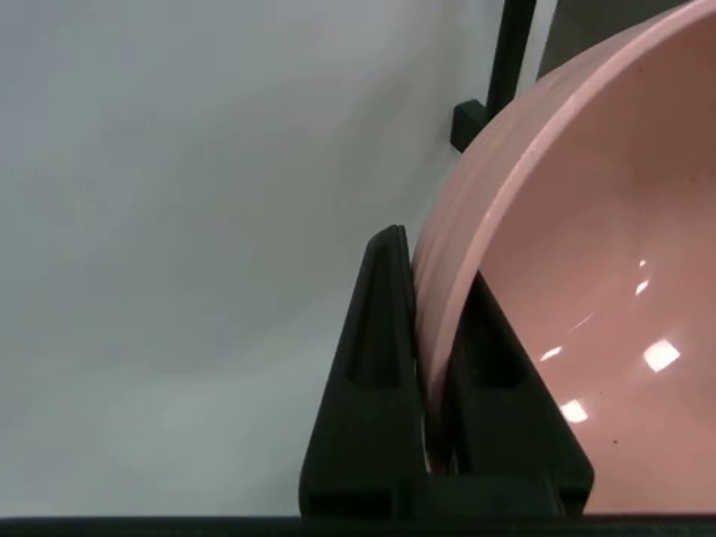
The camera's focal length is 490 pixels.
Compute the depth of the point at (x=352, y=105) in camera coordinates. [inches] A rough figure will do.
7
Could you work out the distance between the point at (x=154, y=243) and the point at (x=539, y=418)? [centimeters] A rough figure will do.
14
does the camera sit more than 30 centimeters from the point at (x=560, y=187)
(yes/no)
no
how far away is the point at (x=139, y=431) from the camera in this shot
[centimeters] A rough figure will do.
25
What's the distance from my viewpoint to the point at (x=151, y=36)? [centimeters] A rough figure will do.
17
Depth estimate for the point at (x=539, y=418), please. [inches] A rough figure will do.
3
